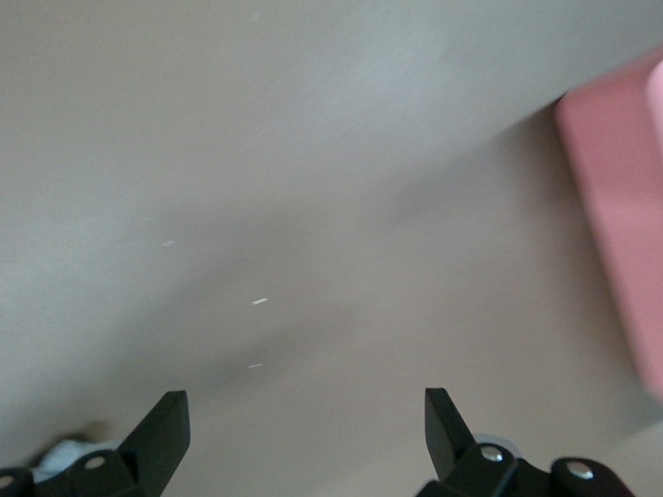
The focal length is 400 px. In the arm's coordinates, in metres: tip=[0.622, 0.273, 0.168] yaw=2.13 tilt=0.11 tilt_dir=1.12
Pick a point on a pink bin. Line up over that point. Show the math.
Pink bin: pixel (611, 118)
Going straight down, the gripper lands at: (306, 281)
Error right in the image ≈ 0.202 m
Error up in the image ≈ 0.120 m
Image right, in the arm's axes = (cos(yaw), sin(yaw)) = (cos(2.13), sin(2.13)) = (-0.531, 0.848)
Image up, in the arm's axes = (-sin(yaw), cos(yaw)) = (-0.848, -0.531)
Move = error right × image right + error up × image up = 0.202 × (-0.531, 0.848) + 0.120 × (-0.848, -0.531) = (-0.209, 0.108) m
Goal = tip + move = (0.622, 0.273) + (-0.209, 0.108) = (0.413, 0.381) m
Distance to move = √((-0.209)² + 0.108²) = 0.235 m
Lined up already (within 0.02 m)? 0.235 ≥ 0.02, so no
